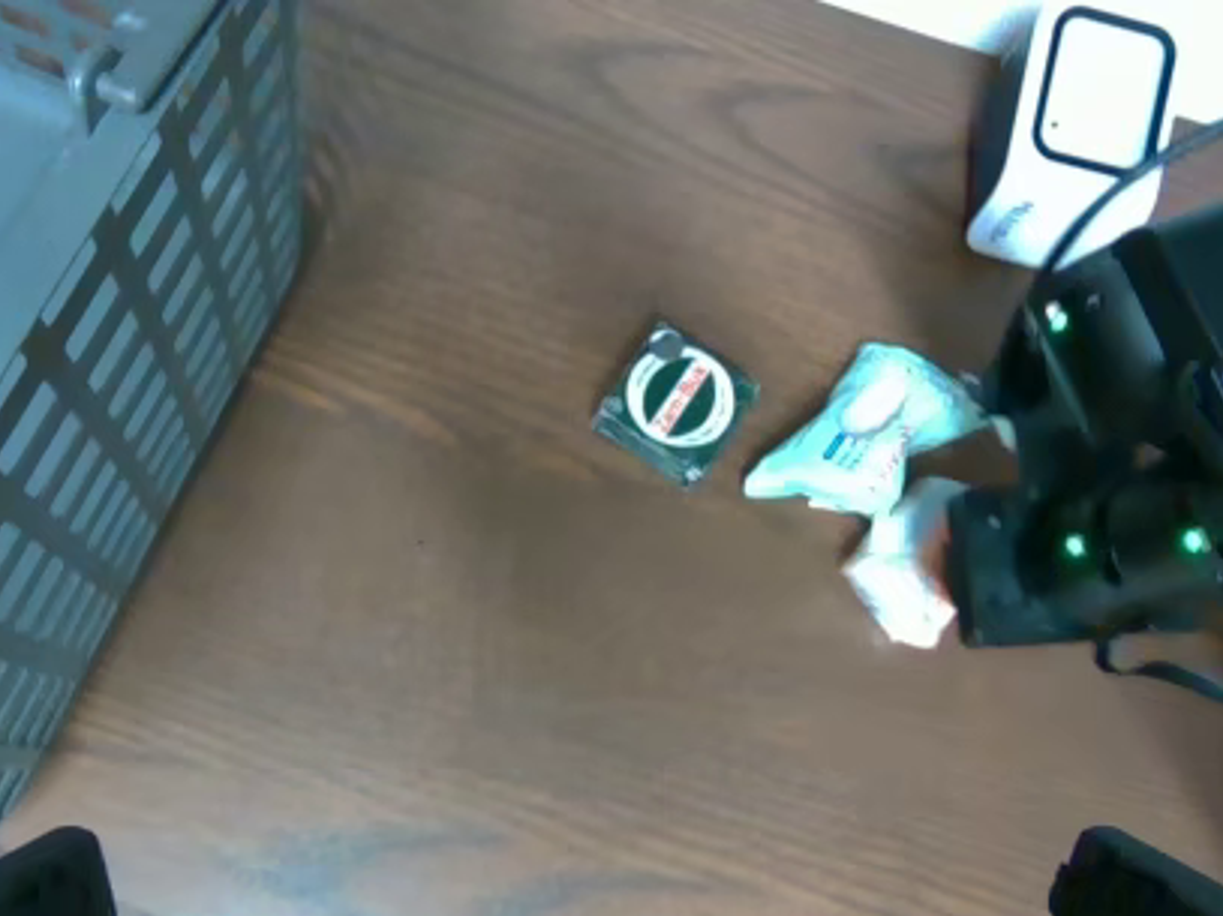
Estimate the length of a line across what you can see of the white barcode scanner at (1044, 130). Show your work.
True size ~ 9.0 cm
Edges: (985, 109), (1137, 164)
Size in the image = sqrt((1137 - 985)**2 + (164 - 109)**2) = 162 px
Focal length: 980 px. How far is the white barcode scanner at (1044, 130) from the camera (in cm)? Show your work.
Distance from the camera = focal length * true size / size in the image = 980 * 9.0 / 162 = 54.4 cm
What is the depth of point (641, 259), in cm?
53.9
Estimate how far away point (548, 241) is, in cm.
53.4
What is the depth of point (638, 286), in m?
0.535
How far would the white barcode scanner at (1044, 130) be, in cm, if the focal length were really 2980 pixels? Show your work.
Distance from the camera = focal length * true size / size in the image = 2980 * 9.0 / 162 = 165.6 cm
